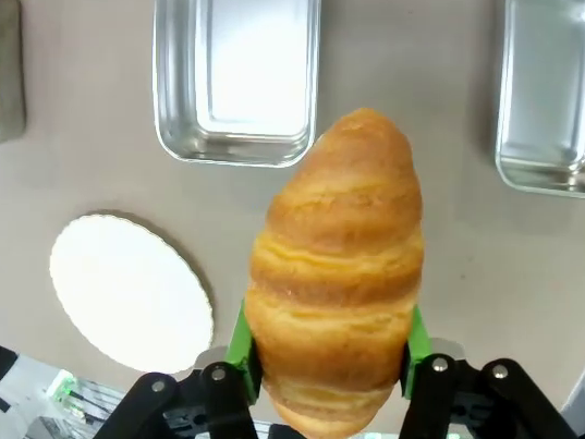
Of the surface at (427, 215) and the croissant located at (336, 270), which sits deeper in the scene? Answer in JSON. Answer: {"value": "surface at (427, 215)"}
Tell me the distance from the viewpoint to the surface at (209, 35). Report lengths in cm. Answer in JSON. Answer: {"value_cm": 31.2}
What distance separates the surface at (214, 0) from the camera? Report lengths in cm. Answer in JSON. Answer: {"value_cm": 29.9}
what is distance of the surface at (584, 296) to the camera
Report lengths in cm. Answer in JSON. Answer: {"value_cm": 34.4}
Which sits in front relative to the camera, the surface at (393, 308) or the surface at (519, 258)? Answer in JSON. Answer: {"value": "surface at (393, 308)"}
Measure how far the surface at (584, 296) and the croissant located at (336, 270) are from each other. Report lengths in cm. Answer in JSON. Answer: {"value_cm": 40.0}
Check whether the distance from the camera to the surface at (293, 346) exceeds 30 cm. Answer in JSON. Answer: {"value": false}
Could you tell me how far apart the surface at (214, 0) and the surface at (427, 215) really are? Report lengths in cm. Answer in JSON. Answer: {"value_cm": 26.9}
